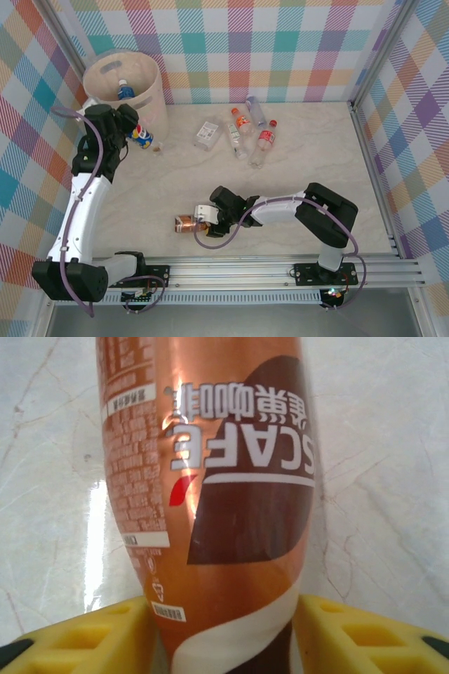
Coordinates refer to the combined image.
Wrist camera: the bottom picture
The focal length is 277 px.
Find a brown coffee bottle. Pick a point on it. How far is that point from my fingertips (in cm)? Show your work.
Where the fingertips would meet: pixel (225, 610), depth ≈ 9.3 cm
Brown coffee bottle: pixel (210, 477), depth ≈ 6.2 cm
Forward = object depth − fingertip depth = 6.2 − 9.3 = -3.1 cm
Right of the fingertips ≈ -0.4 cm
Down from the fingertips ≈ -4.1 cm
Distance = √(forward² + right² + down²) = √((-3.1)² + (-0.4)² + (-4.1)²) = 5.2 cm
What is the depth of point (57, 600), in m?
0.100
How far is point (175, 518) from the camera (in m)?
0.063
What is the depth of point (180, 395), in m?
0.062
